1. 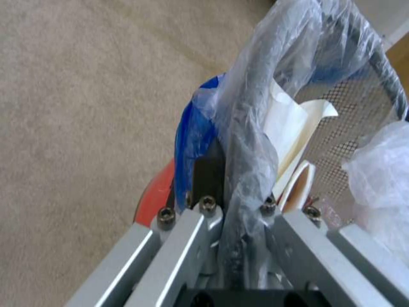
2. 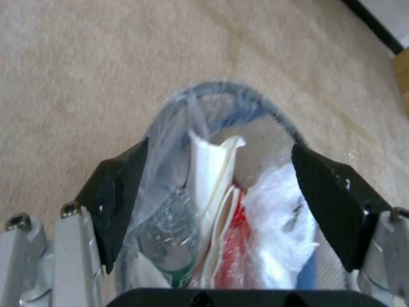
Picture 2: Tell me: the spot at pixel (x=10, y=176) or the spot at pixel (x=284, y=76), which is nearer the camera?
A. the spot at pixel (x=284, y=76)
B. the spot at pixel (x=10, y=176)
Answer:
B. the spot at pixel (x=10, y=176)
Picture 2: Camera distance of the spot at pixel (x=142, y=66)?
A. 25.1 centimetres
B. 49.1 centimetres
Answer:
B. 49.1 centimetres
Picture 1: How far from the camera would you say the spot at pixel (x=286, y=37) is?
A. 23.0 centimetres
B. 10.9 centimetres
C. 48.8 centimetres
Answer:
B. 10.9 centimetres
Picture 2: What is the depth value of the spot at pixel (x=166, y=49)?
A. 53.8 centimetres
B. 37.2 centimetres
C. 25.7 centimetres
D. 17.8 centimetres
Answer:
A. 53.8 centimetres
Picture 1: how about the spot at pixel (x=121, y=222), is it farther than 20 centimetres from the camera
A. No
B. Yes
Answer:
B. Yes
